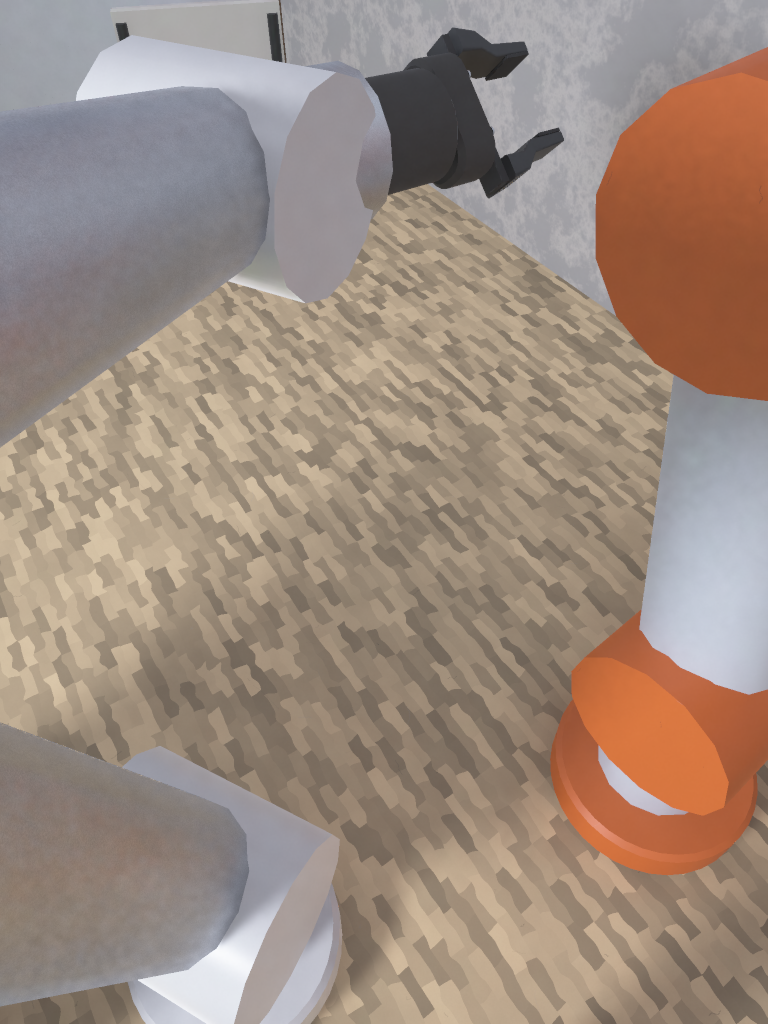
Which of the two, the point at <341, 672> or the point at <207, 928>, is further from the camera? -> the point at <341, 672>
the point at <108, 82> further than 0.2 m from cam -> yep
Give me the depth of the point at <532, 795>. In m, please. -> 0.584 m
